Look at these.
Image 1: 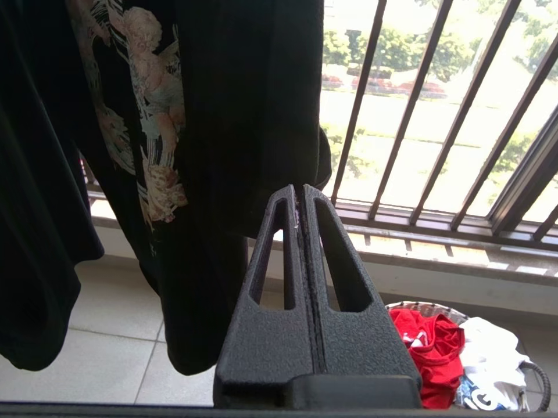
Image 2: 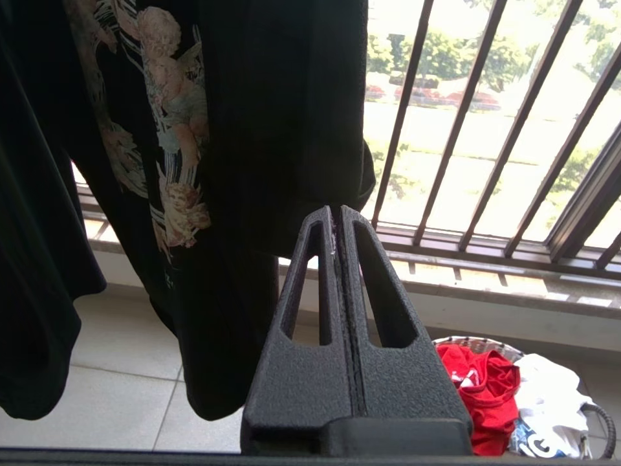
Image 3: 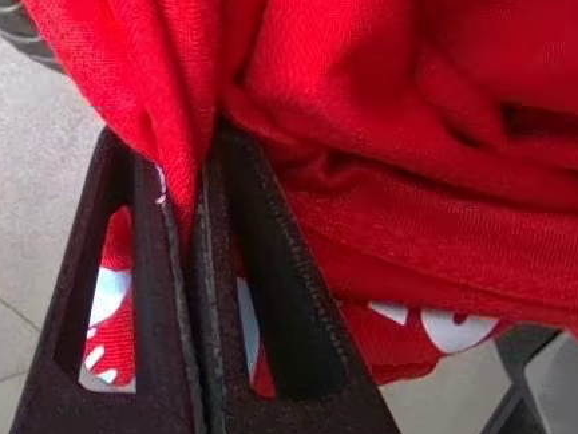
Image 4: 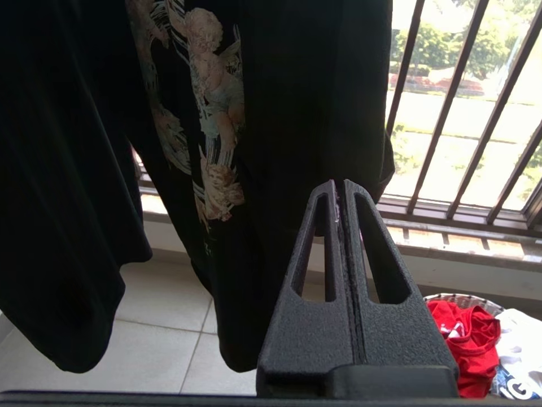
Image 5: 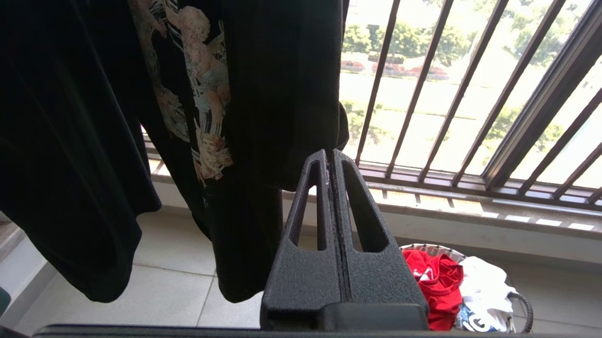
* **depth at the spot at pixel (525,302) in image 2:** 113.8 centimetres
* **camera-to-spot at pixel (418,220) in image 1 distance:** 116.5 centimetres
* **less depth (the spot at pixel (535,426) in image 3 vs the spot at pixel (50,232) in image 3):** the spot at pixel (535,426) in image 3
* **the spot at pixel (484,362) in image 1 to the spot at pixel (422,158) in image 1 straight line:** 52.3 centimetres
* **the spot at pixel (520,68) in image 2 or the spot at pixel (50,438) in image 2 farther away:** the spot at pixel (50,438) in image 2
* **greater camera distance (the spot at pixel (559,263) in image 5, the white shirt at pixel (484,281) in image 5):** the spot at pixel (559,263) in image 5
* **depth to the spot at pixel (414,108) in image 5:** 94.3 centimetres
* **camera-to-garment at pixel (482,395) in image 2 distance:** 77.3 centimetres
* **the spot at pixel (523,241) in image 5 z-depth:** 117.9 centimetres
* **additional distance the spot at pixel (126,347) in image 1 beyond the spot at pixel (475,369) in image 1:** 30.9 centimetres
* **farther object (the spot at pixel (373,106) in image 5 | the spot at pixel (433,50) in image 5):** the spot at pixel (373,106) in image 5
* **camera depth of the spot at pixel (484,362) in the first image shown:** 82.9 centimetres
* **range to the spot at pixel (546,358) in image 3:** 49.0 centimetres
